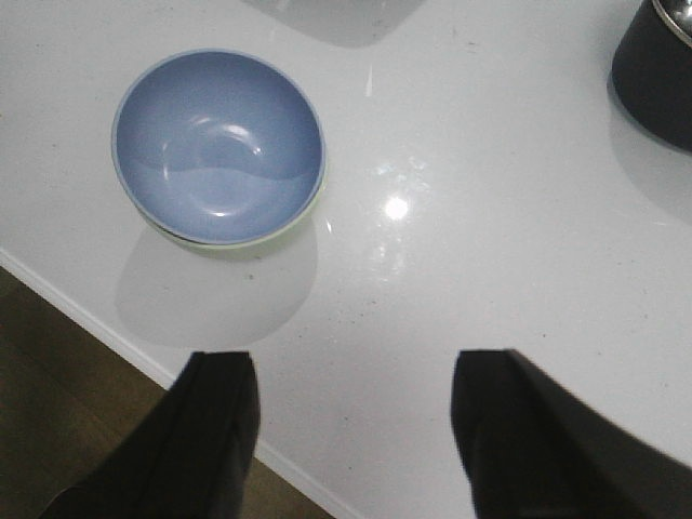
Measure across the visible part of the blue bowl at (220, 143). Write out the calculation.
Real span ≈ 13.4 cm
Edges: (112, 148), (323, 148)
Apparent span = 323 - 112 = 211 px
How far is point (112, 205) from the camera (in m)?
0.412
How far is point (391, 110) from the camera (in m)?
0.465
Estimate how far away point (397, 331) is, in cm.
36.9
